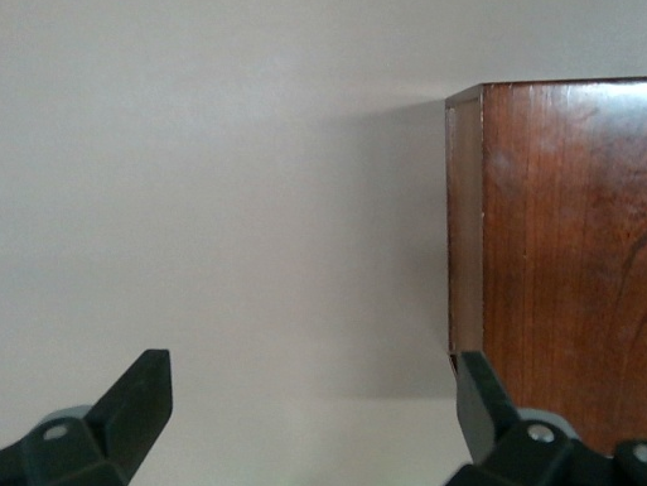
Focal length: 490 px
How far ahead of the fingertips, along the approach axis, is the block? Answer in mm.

259 mm

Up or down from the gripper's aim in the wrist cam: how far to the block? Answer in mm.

42 mm up

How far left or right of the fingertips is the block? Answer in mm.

227 mm to the right

